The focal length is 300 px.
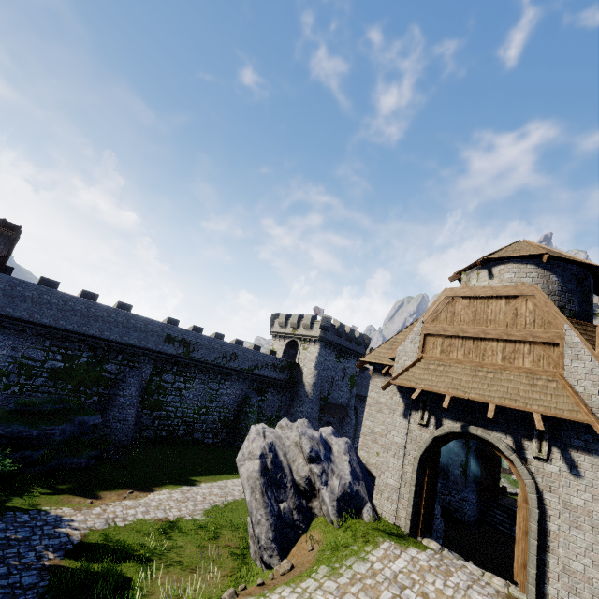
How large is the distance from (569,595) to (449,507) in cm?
961

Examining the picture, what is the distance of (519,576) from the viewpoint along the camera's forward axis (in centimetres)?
834

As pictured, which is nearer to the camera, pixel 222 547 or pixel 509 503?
pixel 222 547

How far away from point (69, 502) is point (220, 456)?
13699 mm

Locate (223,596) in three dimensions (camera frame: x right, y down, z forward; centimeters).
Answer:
(-203, 790, 796)

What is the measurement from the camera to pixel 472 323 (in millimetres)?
11359

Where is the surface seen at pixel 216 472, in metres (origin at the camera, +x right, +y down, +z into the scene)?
(-6.42, 13.39, 23.22)

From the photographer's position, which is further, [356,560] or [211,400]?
[211,400]

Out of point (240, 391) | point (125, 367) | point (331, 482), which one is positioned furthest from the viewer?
point (240, 391)

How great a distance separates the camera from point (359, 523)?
999cm

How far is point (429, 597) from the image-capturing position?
7543 millimetres

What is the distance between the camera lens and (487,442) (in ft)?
32.3

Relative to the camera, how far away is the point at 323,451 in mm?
11875

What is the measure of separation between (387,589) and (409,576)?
34.6 inches

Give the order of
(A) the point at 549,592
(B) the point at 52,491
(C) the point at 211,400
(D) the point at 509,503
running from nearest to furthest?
(A) the point at 549,592 < (B) the point at 52,491 < (D) the point at 509,503 < (C) the point at 211,400

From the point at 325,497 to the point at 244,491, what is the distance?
3.12 meters

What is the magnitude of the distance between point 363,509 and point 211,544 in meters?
7.63

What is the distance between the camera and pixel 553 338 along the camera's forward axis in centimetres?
955

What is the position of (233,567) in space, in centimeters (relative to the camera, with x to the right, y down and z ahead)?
(-262, 1064, 1188)

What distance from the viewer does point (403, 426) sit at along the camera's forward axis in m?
11.6

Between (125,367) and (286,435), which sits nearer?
(286,435)

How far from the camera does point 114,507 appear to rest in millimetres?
14938

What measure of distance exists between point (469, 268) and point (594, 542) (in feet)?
37.9
